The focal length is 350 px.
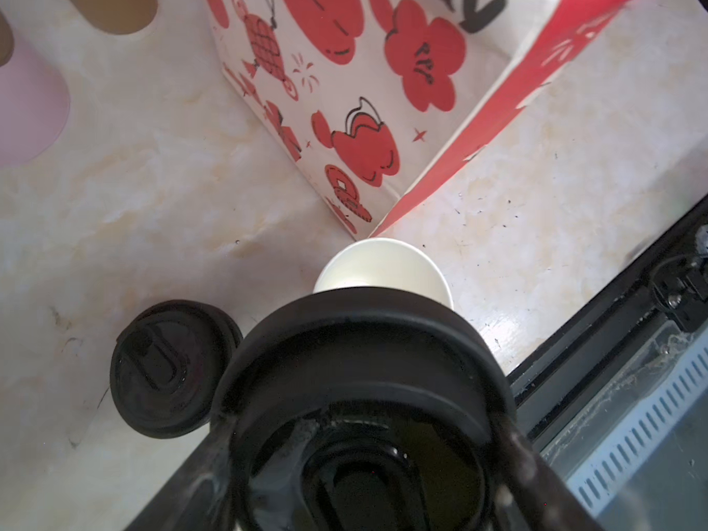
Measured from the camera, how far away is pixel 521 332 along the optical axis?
338 millimetres

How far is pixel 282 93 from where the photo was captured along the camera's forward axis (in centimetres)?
22.3

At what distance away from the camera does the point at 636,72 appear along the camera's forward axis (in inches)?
16.17

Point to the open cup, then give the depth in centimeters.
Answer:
[385,268], 23.2 centimeters

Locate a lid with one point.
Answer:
(355, 338)

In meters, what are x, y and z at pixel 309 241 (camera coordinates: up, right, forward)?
(0.022, -0.040, 0.319)

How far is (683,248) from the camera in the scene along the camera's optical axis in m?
0.371

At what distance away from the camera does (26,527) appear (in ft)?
0.856

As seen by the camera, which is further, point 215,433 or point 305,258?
point 305,258

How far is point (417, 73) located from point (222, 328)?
0.708 ft

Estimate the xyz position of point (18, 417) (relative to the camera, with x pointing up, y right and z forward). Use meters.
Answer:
(-0.104, -0.248, 0.268)

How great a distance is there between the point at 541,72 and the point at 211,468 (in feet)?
0.499

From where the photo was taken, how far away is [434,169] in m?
0.176

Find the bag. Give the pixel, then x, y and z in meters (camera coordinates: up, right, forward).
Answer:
(355, 52), at (0.090, 0.001, 0.152)

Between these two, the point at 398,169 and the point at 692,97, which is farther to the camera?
the point at 692,97

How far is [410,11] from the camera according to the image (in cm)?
11.7

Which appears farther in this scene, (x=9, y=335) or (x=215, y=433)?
(x=9, y=335)

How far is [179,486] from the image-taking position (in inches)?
2.81

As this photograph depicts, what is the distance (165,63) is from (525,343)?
425 mm

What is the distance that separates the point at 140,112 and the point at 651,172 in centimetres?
54.5
